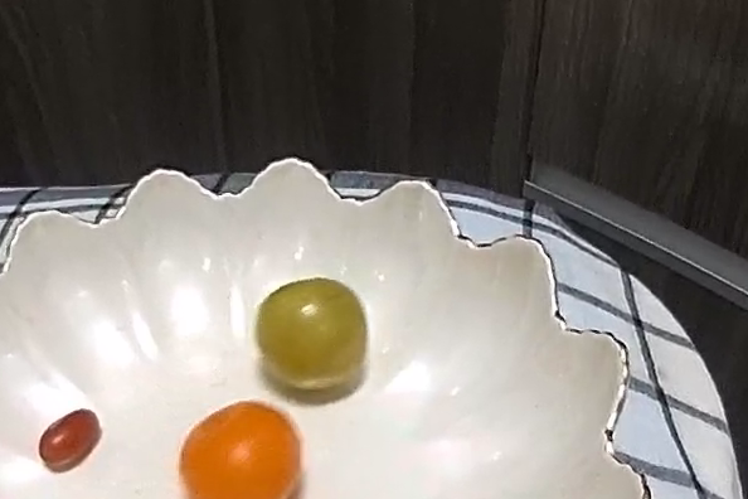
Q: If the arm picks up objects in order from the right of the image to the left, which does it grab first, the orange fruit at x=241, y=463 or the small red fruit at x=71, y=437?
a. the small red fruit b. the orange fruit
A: b. the orange fruit
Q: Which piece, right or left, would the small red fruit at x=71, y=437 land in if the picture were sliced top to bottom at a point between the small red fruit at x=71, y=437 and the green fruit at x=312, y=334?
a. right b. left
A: b. left
